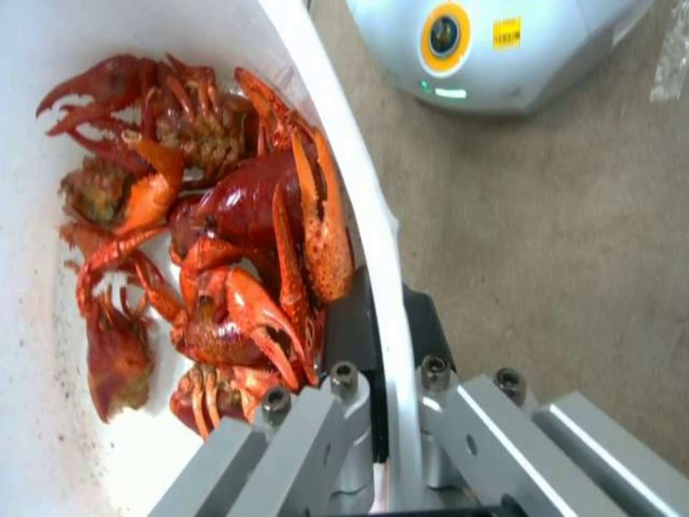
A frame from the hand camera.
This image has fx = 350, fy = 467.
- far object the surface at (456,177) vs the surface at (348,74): The surface at (348,74).
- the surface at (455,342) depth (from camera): 85.2cm.
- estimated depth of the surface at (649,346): 66.0cm.
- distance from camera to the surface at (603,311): 69.8cm.
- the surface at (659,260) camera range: 65.3cm.
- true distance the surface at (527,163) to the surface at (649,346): 34.9cm.
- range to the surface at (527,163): 76.4cm.
